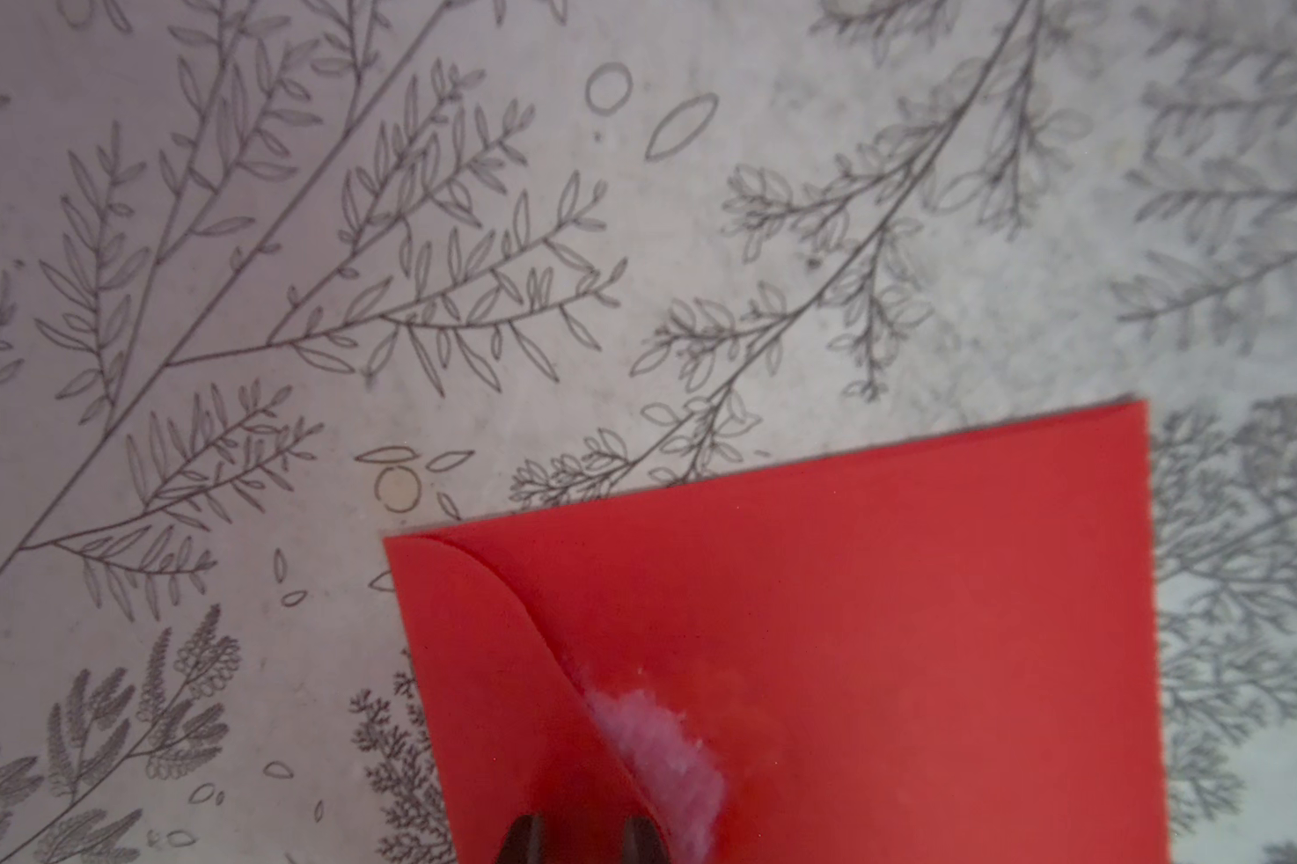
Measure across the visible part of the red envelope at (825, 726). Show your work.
Physical span ≈ 10.2 cm
Edges: (434, 749), (1158, 707)
Apparent span = √((1158 − 434)² + (749 − 707)²) = 725 px
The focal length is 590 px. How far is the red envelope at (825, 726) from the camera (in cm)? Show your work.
Distance from the camera = focal length × physical span ÷ apparent span = 590 × 10.2 ÷ 725 = 8.3 cm
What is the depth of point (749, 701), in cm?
8.5
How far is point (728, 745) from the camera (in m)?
0.085
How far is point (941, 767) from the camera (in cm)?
8.4
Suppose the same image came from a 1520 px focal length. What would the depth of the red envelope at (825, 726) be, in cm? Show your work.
Distance from the camera = focal length × physical span ÷ apparent span = 1520 × 10.2 ÷ 725 = 21.4 cm
